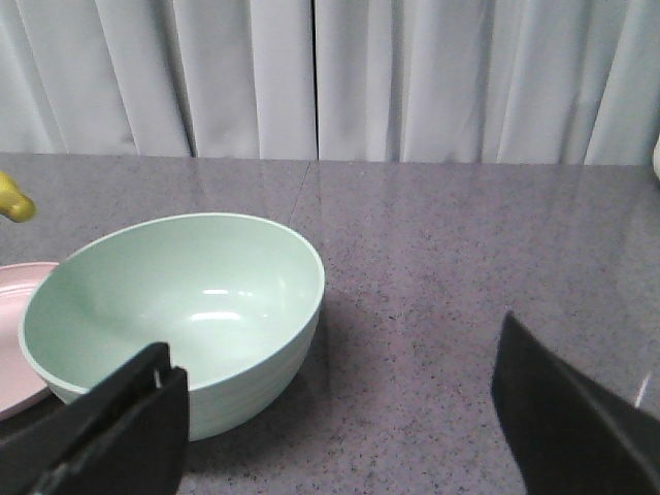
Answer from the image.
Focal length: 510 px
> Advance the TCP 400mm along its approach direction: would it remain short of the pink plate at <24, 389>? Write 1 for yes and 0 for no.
0
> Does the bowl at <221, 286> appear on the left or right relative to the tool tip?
left
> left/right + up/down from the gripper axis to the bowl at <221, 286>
97mm left, then 126mm down.
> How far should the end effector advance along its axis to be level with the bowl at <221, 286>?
300mm.
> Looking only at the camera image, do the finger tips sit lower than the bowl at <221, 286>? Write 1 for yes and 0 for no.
1.
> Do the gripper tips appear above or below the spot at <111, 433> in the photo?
Above.
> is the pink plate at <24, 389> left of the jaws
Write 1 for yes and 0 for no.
1
